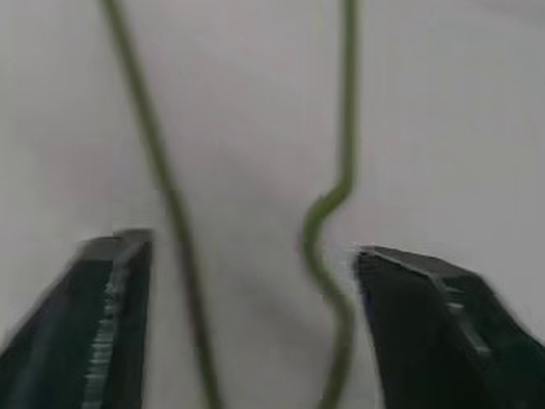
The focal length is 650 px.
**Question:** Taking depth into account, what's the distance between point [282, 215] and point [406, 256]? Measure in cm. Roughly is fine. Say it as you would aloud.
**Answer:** nine centimetres

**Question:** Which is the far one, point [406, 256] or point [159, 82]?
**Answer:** point [159, 82]

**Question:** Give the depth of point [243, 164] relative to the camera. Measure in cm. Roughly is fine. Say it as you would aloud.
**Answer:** eighteen centimetres

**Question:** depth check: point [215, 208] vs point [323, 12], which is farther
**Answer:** point [323, 12]

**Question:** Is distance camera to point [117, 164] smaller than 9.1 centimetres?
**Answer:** no

